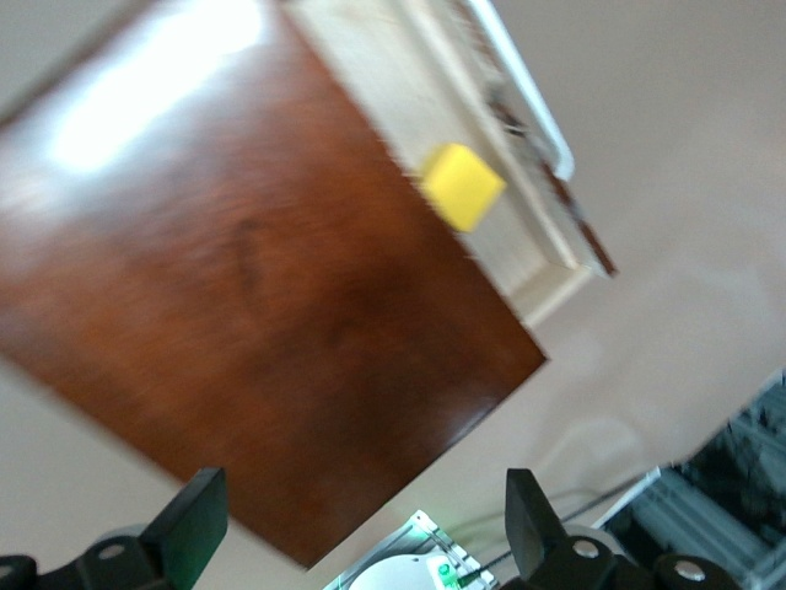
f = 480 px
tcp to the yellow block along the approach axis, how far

~0.209 m.

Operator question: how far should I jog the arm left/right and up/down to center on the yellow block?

Right 0.061 m, then up 0.132 m.

